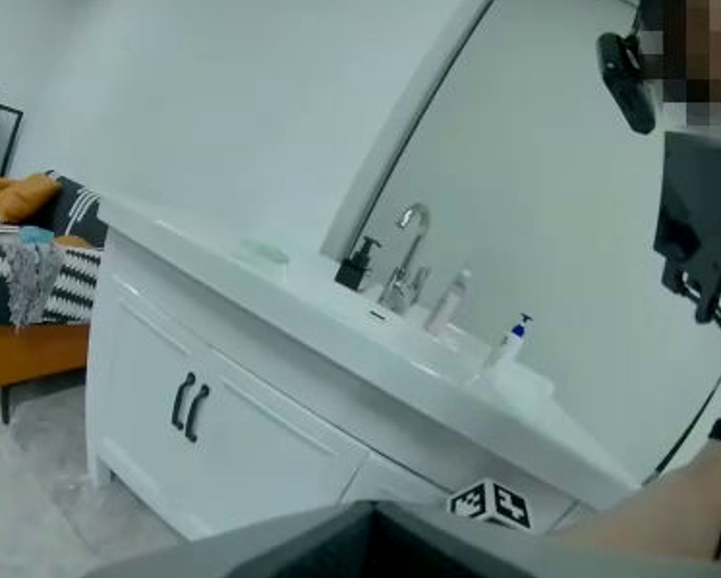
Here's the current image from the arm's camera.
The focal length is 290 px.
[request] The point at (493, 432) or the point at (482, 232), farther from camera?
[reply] The point at (482, 232).
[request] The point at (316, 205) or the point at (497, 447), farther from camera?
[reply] The point at (316, 205).
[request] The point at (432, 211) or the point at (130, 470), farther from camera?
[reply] The point at (432, 211).
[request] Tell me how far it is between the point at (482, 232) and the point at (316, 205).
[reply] 537 millimeters.
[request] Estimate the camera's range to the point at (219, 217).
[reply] 991 millimeters.
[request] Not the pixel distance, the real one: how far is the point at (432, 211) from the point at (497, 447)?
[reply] 841 millimeters.
